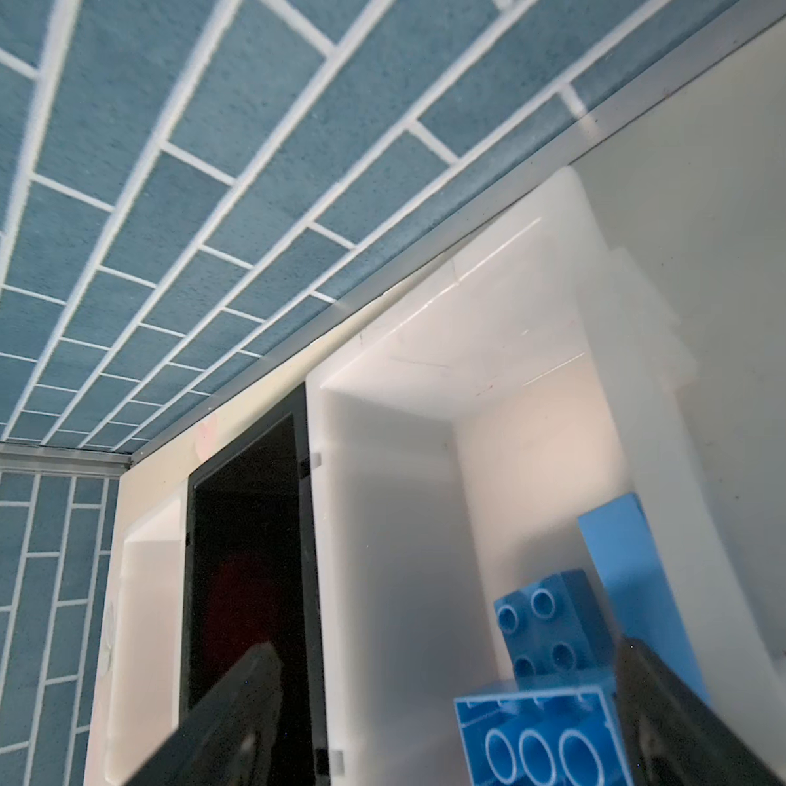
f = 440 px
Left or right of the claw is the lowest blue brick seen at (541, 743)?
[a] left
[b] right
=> b
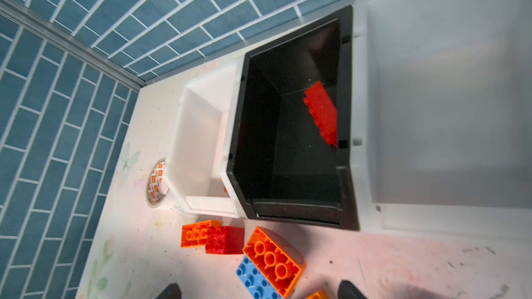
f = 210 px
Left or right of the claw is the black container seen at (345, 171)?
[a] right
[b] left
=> a
